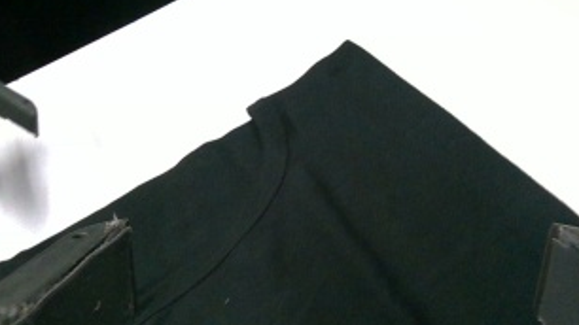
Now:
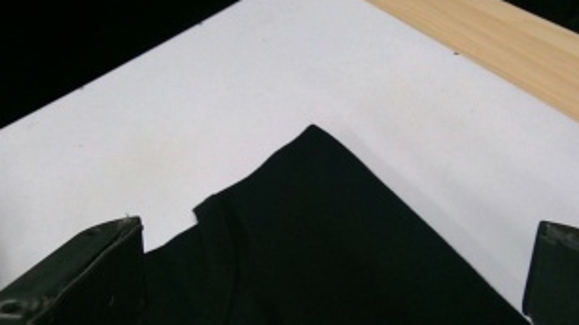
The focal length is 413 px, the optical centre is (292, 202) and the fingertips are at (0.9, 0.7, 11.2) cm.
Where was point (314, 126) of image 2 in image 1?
[349, 41]
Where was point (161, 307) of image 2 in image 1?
[224, 180]
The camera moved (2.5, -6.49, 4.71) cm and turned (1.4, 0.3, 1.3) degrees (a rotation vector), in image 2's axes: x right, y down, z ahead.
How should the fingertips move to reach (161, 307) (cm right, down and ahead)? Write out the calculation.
In image 1: (224, 180)
Lens distortion: small
Corrected for the turn = (224, 180) rotated by (-1.4, -0.3, -1.3) degrees = (221, 192)
Parallax in y = 192 - 307 = -115 px
Pixels from centre = 192 - 202 = -10 px
Depth = (focal length * move down - pixels from centre * move ahead) / parallax = (413 * (-6.49) - (-10) * 4.71) / (-115) = (-2680.37 - (-47.1)) / (-115) = -2633.27 / (-115) = 22.9 cm
Right of the camera = (x - centre x) * depth / focal length = (161 - 292) * 22.9 / 413 = -7.3 cm
Down from the camera = (y - centre y) * depth / focal length = (307 - 202) * 22.9 / 413 = 5.8 cm
Offset = (right, down, depth) - fingertips = (-7.3, 5.8, 22.9) - (0.9, 0.7, 11.2) = (-8.2, 5.1, 11.7) cm
Between the fingers? no
